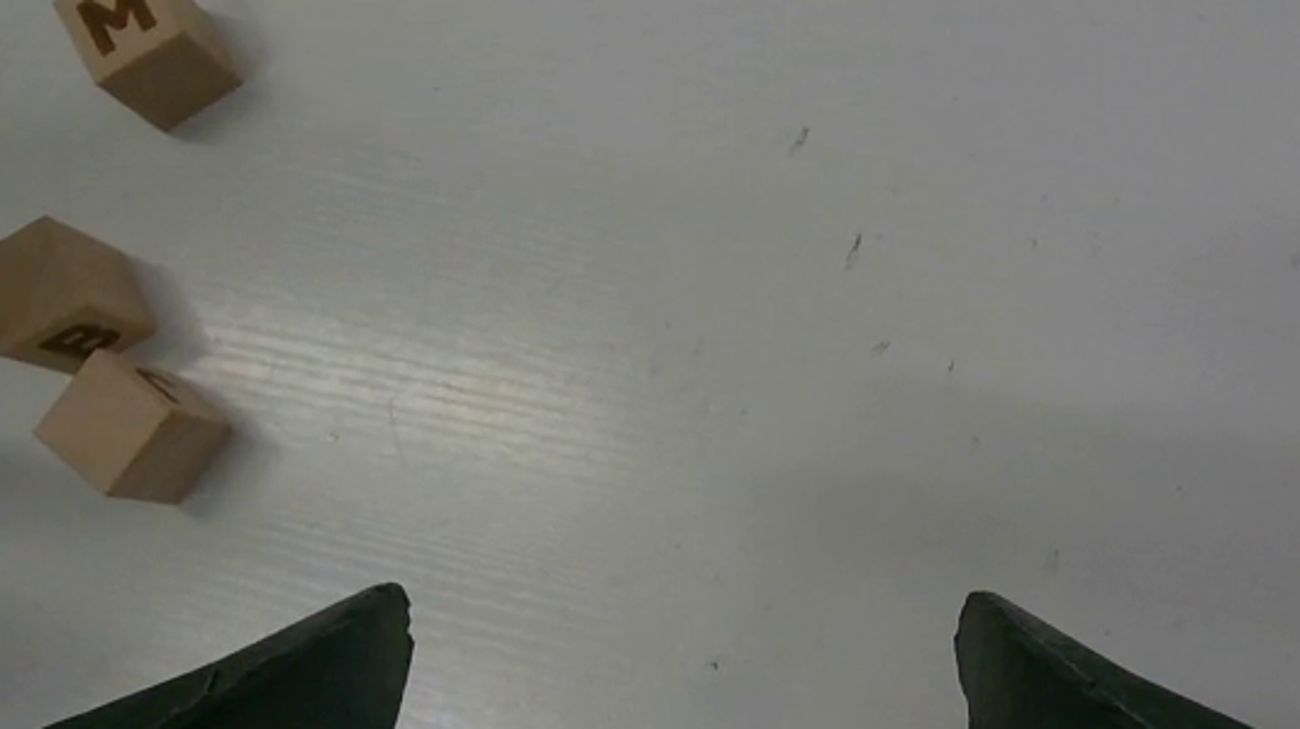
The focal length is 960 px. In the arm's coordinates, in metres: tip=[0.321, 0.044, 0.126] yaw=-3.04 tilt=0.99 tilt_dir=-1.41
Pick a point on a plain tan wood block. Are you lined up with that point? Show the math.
Plain tan wood block: at (128, 425)
Where the gripper would land if lowered vertically: (741, 606)
Gap right in the picture ≈ -0.160 m
Gap up in the picture ≈ 0.047 m
Picture right, in the arm's axes = (cos(yaw), sin(yaw)) = (cos(-3.04), sin(-3.04)) = (-0.995, -0.101)
Picture up, in the arm's axes = (-sin(yaw), cos(yaw)) = (0.101, -0.995)
Move = gap right × picture right + gap up × picture up = -0.160 × (-0.995, -0.101) + 0.047 × (0.101, -0.995) = (0.164, -0.031) m
New position = tip + move = (0.321, 0.044) + (0.164, -0.031) = (0.485, 0.013) m
Length of the move = √(0.164² + (-0.031)²) = 0.167 m
Lined up (within 0.02 m)? 0.167 ≥ 0.02, so no
